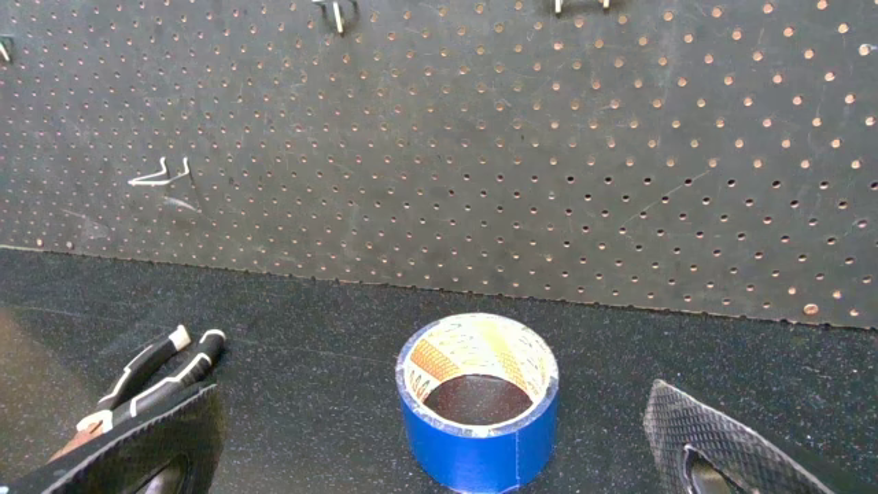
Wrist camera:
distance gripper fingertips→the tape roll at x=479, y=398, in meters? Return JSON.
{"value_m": 0.206}

